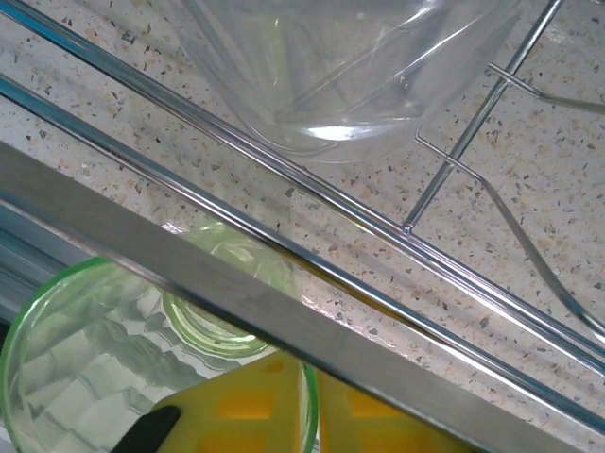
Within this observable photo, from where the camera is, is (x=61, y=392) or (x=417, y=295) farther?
(x=417, y=295)

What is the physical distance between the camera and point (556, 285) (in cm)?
15.2

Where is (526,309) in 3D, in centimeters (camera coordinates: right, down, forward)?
(9.4, 3.4, 15.6)

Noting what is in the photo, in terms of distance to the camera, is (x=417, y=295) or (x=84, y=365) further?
(x=417, y=295)

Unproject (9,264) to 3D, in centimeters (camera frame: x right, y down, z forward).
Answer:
(-13.2, 1.5, 16.4)

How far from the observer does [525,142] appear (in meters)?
0.144

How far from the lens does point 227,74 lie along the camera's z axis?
14.4 centimetres

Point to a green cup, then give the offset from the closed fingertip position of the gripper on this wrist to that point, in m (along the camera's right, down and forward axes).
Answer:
(75, 368), offset (-0.065, 0.004, 0.009)

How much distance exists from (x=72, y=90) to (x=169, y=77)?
40 mm

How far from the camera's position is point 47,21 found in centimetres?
14.0

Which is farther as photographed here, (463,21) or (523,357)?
(523,357)

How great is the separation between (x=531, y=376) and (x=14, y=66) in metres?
0.252

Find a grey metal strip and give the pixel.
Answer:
(228, 296)

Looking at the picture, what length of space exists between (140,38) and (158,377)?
0.126 meters

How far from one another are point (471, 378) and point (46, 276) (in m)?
0.195

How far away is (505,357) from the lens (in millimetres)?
160

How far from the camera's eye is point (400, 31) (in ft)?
0.454

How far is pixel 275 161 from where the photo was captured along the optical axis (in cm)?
14.7

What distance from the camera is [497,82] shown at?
140 millimetres
